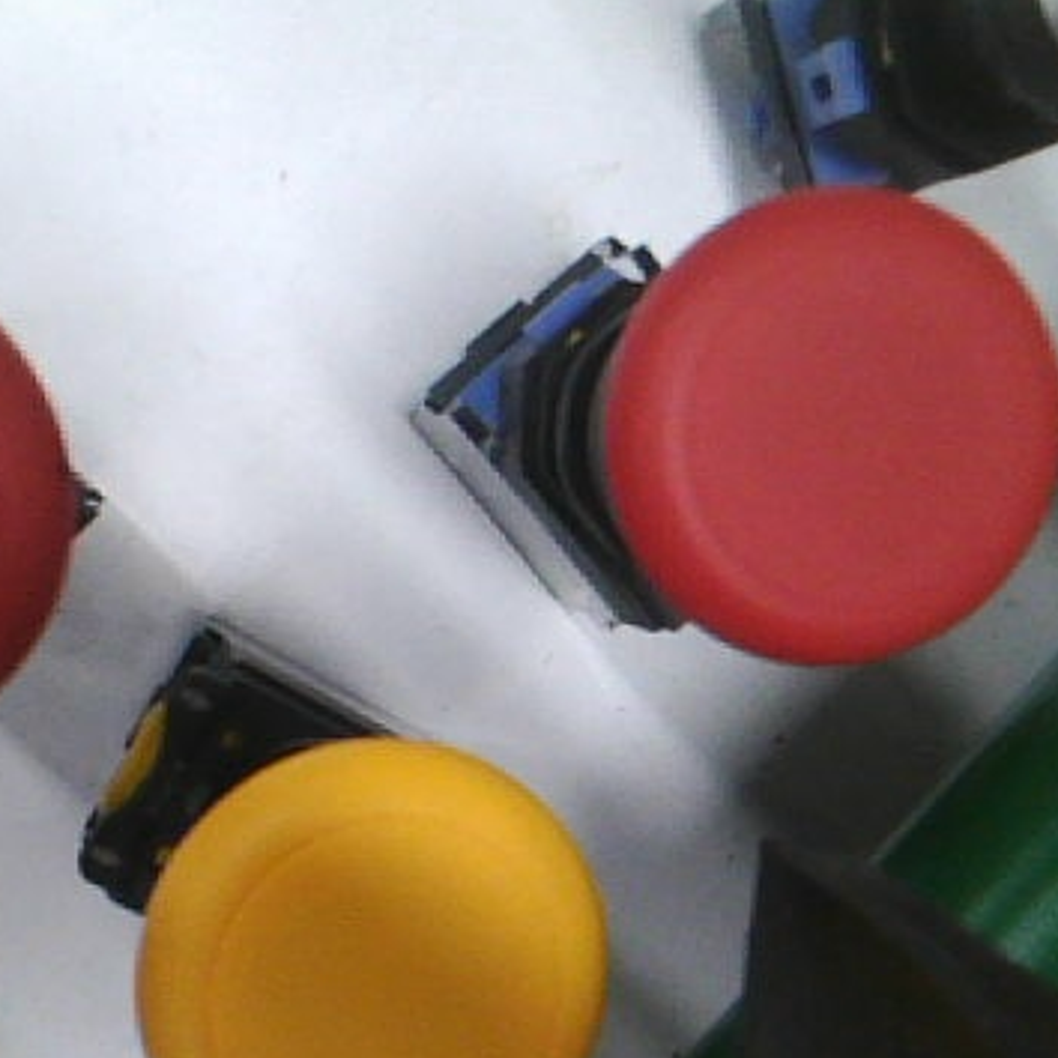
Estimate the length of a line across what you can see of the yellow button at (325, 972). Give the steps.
Real size ≈ 3.7 cm
Edges: (138, 972), (605, 972)
Size in pixels = 605 − 138 = 467 px
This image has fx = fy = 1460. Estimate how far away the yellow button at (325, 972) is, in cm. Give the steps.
Distance from the camera = focal length × real size ÷ size in pixels = 1460 × 3.7 ÷ 467 = 11.6 cm
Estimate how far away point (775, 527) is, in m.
0.116
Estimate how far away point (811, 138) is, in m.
0.170
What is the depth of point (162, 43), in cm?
17.4
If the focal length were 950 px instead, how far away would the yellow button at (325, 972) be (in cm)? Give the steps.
Distance from the camera = focal length × real size ÷ size in pixels = 950 × 3.7 ÷ 467 = 7.5 cm
